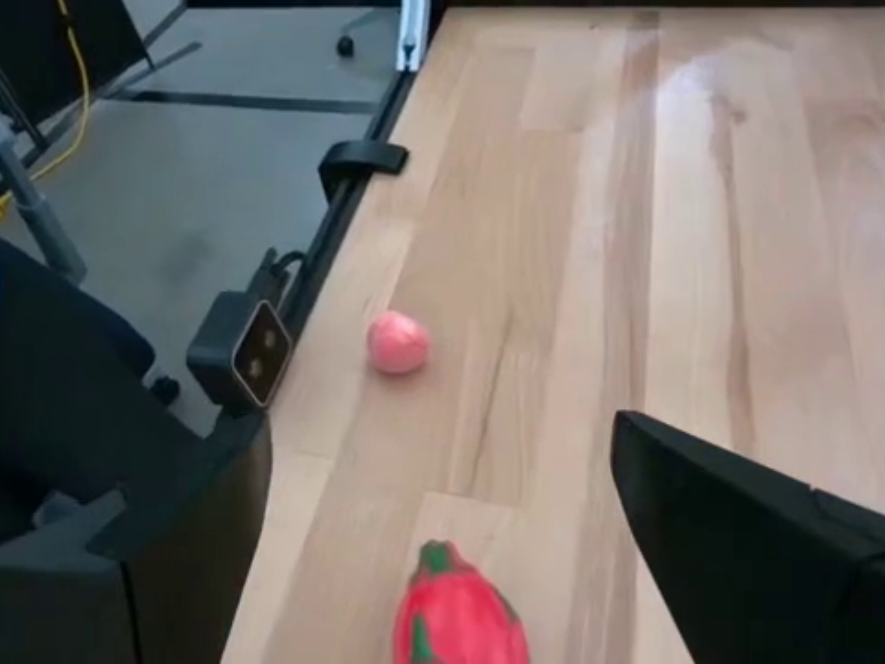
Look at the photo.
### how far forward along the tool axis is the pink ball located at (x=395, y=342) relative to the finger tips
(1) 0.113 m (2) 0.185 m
2

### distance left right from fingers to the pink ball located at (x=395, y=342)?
Left: 0.004 m.

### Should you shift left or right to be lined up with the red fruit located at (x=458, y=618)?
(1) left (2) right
2

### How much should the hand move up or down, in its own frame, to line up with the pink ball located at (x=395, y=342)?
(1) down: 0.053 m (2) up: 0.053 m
1

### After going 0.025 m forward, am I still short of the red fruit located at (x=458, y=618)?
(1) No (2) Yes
2

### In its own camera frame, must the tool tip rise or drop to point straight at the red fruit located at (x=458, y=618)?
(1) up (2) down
2

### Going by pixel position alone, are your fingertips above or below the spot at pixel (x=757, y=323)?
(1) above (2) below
2

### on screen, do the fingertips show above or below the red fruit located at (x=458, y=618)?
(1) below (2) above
2

